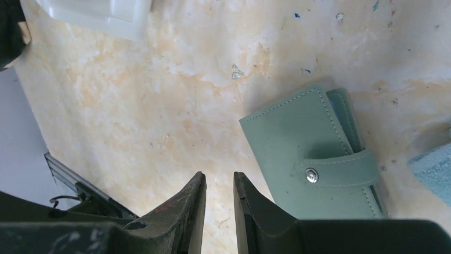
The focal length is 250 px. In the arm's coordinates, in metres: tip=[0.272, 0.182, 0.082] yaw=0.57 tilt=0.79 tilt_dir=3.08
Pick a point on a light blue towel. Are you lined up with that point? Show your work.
Light blue towel: at (441, 168)
Going straight down, the gripper lands at: (266, 145)
Offset right in the picture ≈ 0.098 m
Offset up in the picture ≈ 0.021 m (as if seen from straight overhead; perspective puts the point's pixel below the landing spot)
Picture right, in the arm's axes = (cos(yaw), sin(yaw)) = (cos(0.57), sin(0.57)) = (0.842, 0.540)
Picture up, in the arm's axes = (-sin(yaw), cos(yaw)) = (-0.540, 0.842)
Move = offset right × picture right + offset up × picture up = 0.098 × (0.842, 0.540) + 0.021 × (-0.540, 0.842) = (0.071, 0.071) m
Goal = tip + move = (0.272, 0.182) + (0.071, 0.071) = (0.343, 0.253) m
Distance to move = √(0.071² + 0.071²) = 0.100 m
Lined up (within 0.02 m)? 0.100 ≥ 0.02, so no
